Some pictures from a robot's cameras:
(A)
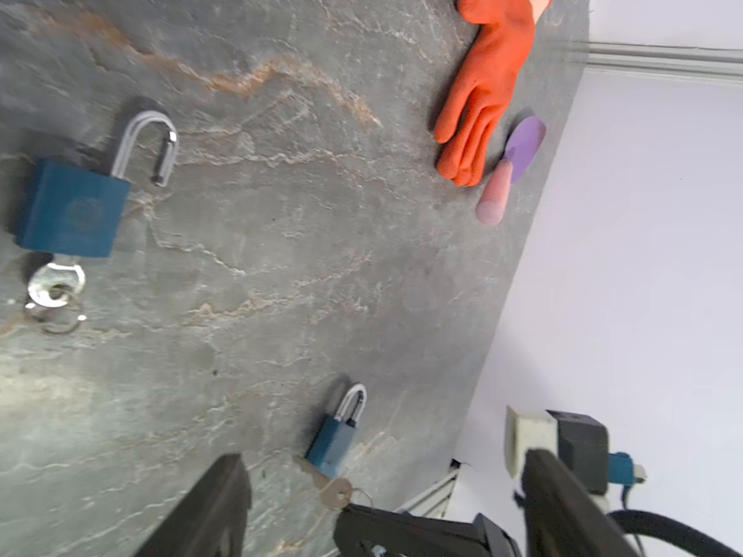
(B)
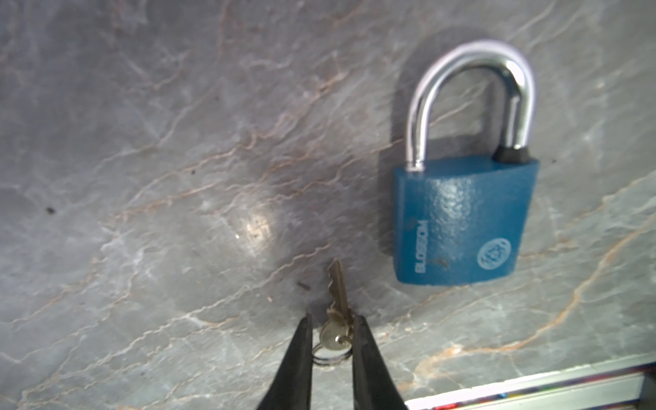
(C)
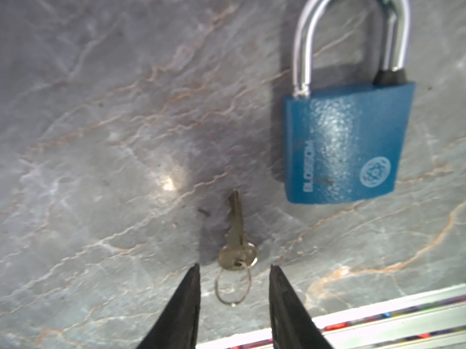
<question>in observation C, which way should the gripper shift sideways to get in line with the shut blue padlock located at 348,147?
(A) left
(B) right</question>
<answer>B</answer>
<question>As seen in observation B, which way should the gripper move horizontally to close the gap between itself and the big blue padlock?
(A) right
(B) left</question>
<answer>A</answer>
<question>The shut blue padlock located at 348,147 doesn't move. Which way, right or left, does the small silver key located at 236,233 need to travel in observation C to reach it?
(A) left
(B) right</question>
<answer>B</answer>
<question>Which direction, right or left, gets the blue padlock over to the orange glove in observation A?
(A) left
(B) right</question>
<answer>B</answer>
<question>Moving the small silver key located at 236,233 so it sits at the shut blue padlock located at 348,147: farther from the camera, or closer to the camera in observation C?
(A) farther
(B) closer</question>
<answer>B</answer>
